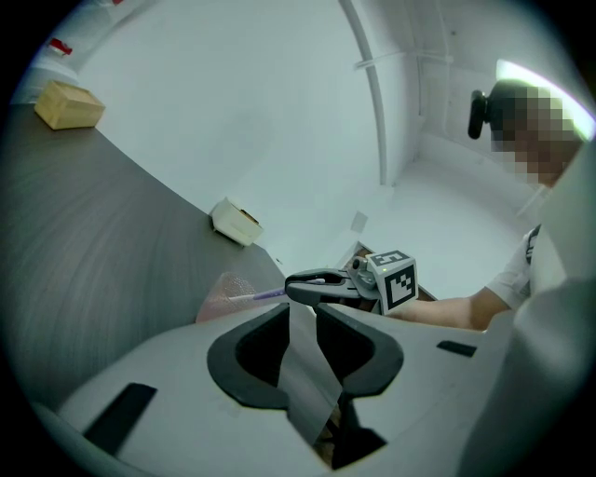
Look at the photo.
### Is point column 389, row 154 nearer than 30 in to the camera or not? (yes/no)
no

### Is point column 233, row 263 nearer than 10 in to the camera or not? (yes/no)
no

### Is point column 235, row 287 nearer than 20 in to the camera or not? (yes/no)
yes

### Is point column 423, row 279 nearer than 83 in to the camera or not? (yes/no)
yes

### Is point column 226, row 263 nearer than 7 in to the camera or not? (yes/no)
no

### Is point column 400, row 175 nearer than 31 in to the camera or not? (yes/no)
no

